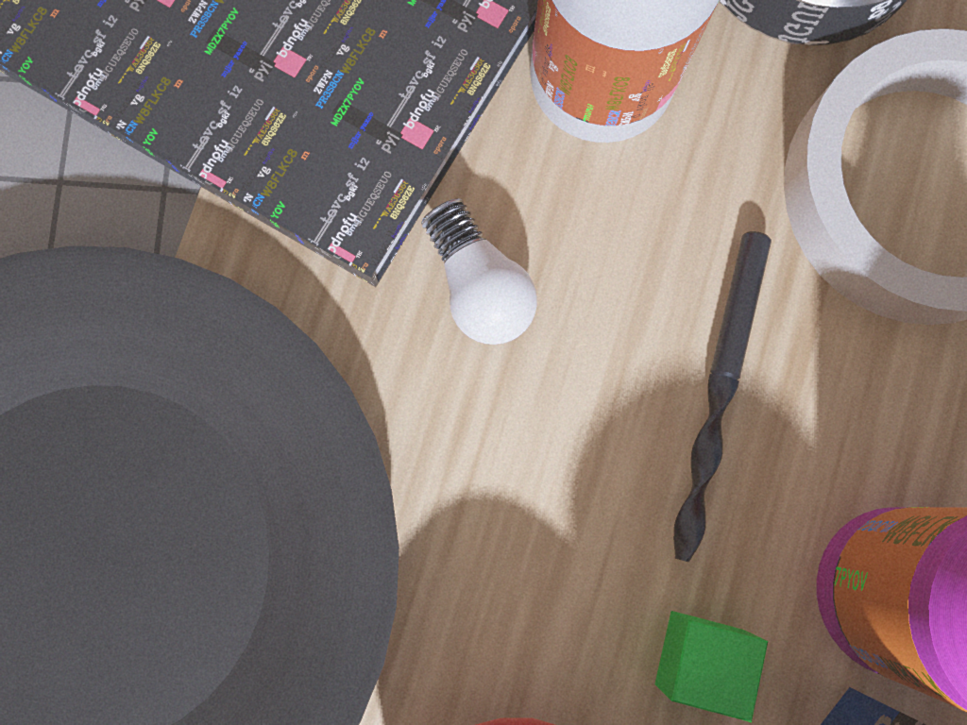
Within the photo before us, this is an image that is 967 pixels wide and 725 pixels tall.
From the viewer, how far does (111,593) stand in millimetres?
309

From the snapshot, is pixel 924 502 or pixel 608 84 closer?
pixel 608 84

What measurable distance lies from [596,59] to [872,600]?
0.18m

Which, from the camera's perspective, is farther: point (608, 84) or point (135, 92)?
point (135, 92)

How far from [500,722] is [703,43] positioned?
0.25 m

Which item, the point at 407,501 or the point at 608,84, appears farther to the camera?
the point at 407,501

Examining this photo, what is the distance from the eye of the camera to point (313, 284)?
0.33 metres

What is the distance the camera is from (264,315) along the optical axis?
30.7cm

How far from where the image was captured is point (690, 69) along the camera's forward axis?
1.124 ft

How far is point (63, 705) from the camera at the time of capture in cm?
30.4

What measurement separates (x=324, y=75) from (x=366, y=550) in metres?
0.16

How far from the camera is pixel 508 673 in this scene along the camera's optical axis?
1.017 ft

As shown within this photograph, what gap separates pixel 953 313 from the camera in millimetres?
310

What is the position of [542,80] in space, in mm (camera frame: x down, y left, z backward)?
(-97, -20, -320)

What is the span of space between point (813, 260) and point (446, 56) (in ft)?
0.48

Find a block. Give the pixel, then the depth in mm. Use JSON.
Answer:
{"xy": [711, 665], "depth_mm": 284}

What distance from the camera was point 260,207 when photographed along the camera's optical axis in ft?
1.04

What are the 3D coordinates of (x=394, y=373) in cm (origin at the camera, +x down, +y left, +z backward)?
(0.4, 3.1, -32.5)
